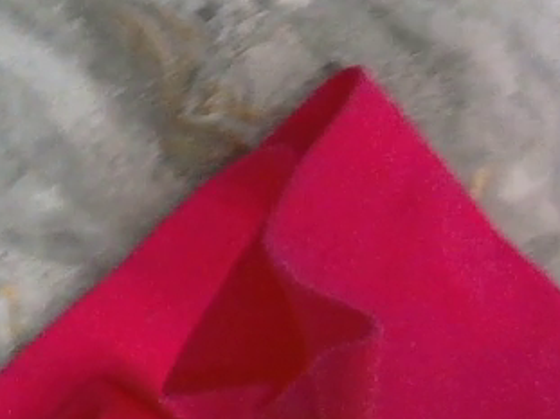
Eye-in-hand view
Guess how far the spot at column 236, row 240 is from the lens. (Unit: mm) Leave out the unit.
162

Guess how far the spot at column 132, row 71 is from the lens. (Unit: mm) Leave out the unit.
153

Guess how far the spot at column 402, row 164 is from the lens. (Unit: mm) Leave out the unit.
166

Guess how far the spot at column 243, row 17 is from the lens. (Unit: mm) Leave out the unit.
154

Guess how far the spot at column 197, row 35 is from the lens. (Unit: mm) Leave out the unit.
154

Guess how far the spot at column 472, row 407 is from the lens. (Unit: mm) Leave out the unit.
182

